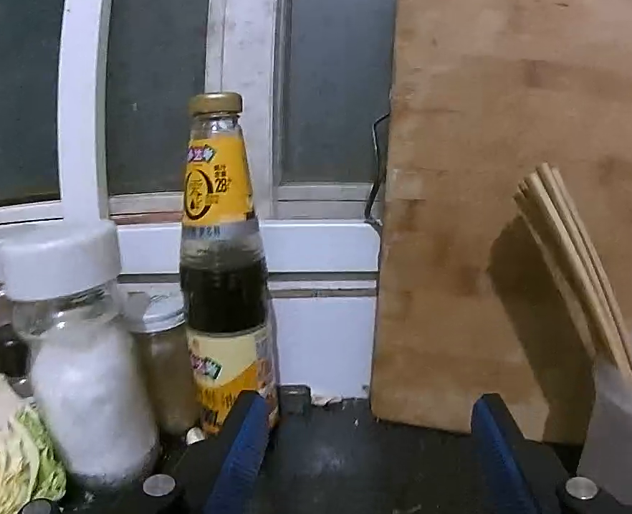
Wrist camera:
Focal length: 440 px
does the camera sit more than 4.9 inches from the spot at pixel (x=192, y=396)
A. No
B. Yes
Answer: B.
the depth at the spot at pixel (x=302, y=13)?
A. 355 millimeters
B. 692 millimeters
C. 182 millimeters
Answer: A.
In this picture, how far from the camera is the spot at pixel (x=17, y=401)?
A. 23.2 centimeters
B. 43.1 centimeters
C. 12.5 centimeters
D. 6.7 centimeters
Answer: A.
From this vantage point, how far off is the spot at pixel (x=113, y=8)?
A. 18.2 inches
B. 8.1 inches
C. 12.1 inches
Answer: C.
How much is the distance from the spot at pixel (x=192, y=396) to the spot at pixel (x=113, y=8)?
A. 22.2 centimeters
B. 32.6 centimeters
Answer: B.
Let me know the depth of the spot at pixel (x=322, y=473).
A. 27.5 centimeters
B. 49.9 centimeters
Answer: A.
